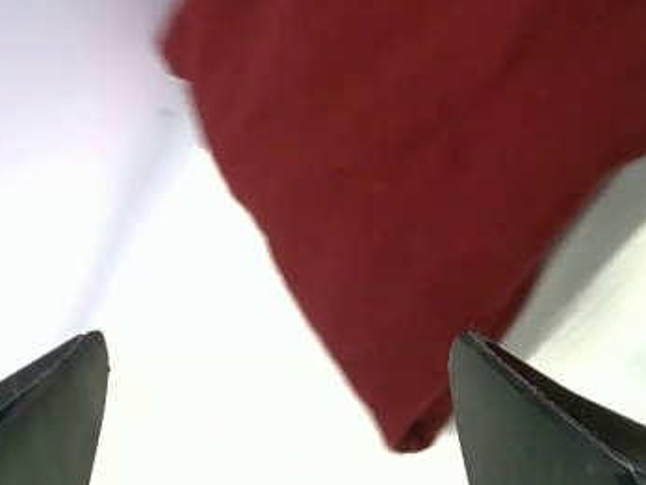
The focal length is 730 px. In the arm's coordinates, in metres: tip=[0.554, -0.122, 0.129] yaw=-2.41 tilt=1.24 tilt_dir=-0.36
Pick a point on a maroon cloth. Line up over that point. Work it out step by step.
Maroon cloth: pixel (452, 12)
Where the gripper would land: (585, 352)
Error right in the picture ≈ -0.018 m
Error up in the picture ≈ 0.104 m
Picture right, in the arm's axes = (cos(yaw), sin(yaw)) = (cos(-2.41), sin(-2.41)) = (-0.744, -0.668)
Picture up, in the arm's axes = (-sin(yaw), cos(yaw)) = (0.668, -0.744)
Move = error right × picture right + error up × picture up = -0.018 × (-0.744, -0.668) + 0.104 × (0.668, -0.744) = (0.083, -0.065) m
Target = tip + move = (0.554, -0.122) + (0.083, -0.065) = (0.637, -0.187) m
Length of the move = √(0.083² + (-0.065)²) = 0.105 m
Lined up before moving (within 0.02 m)? 0.105 ≥ 0.02, so no
